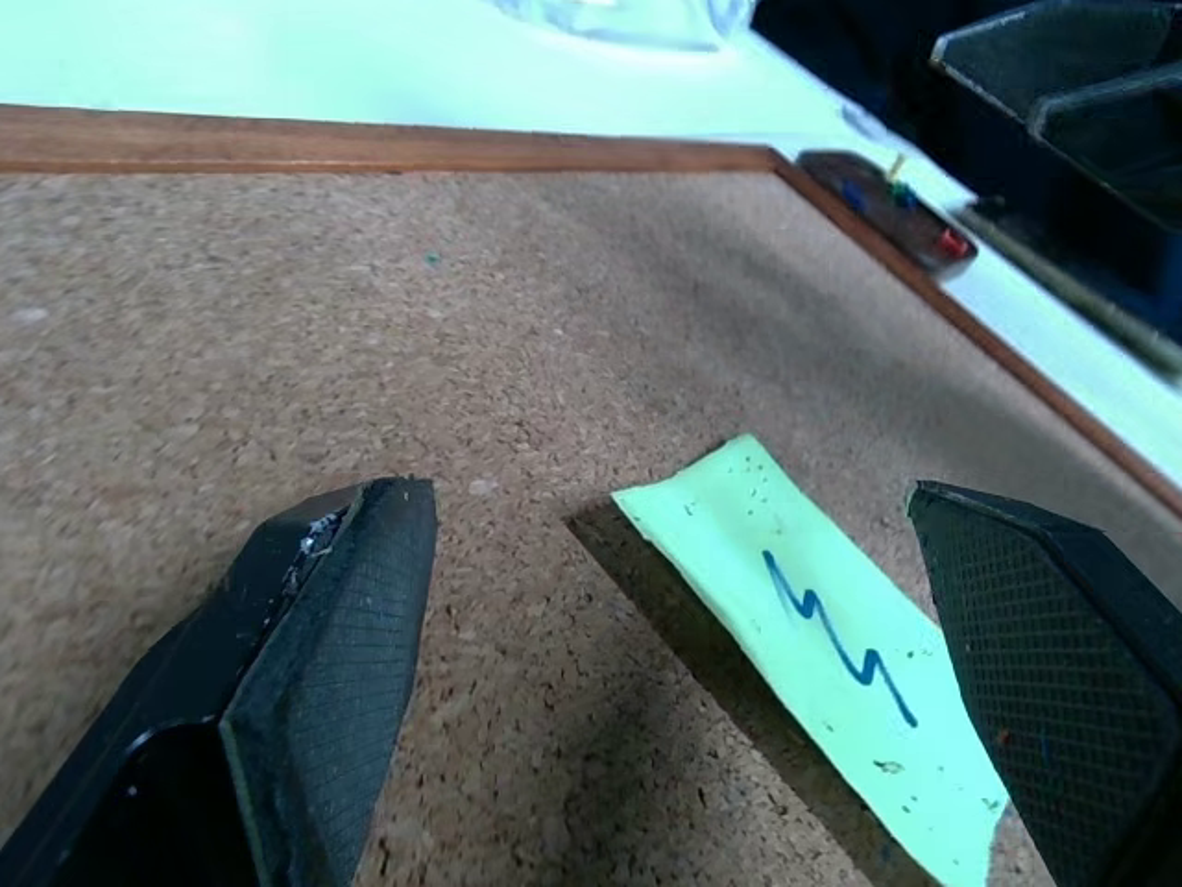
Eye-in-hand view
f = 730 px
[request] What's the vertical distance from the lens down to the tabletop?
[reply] 4.2 in
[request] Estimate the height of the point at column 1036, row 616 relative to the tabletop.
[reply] 2.6 in
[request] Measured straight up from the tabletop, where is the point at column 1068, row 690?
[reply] 2.6 in
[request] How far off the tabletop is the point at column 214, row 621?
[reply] 1.7 in
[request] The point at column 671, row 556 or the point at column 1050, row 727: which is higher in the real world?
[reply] The point at column 1050, row 727
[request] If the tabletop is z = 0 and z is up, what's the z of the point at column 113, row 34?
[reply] 0.0 in
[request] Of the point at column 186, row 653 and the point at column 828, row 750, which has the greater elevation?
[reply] The point at column 186, row 653
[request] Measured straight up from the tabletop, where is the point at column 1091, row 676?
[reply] 2.7 in
